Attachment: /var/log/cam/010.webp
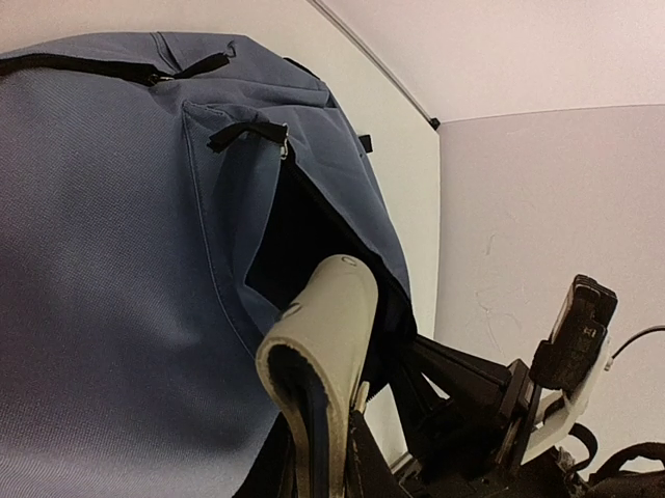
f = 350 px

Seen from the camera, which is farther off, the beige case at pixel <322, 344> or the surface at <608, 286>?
I'd go with the surface at <608, 286>.

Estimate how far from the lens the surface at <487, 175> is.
I'd say 73.4 centimetres.

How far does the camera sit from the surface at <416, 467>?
Somewhere near 17.1 centimetres.

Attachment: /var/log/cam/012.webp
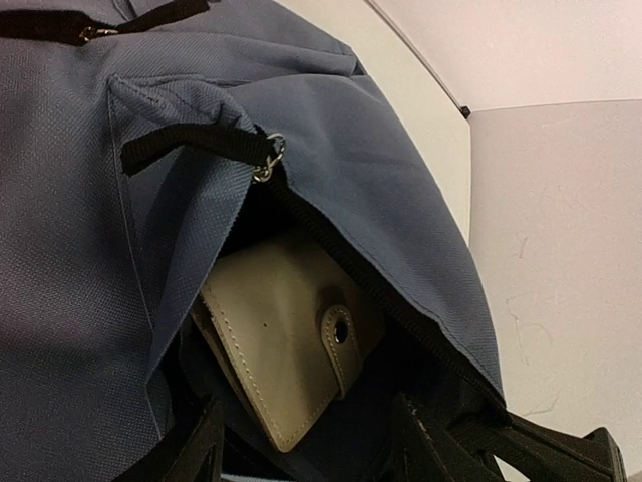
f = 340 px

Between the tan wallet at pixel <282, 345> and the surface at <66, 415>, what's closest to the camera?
I'd say the surface at <66, 415>.

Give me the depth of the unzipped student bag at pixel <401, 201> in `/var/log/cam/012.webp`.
13.6 centimetres.

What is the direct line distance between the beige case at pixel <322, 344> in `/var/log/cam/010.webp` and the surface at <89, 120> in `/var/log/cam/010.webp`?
roughly 13.7 centimetres

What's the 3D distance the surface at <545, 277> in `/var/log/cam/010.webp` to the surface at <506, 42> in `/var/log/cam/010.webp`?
About 46.3 centimetres apart.

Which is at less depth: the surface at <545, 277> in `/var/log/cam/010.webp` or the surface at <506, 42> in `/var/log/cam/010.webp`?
Closer: the surface at <506, 42> in `/var/log/cam/010.webp`

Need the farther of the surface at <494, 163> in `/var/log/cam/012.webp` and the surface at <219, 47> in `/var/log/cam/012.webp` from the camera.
The surface at <494, 163> in `/var/log/cam/012.webp` is further away.

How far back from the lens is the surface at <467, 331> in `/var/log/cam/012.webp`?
Approximately 11.1 centimetres.

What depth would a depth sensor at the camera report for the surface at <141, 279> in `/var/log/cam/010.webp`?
14.7 centimetres or so.

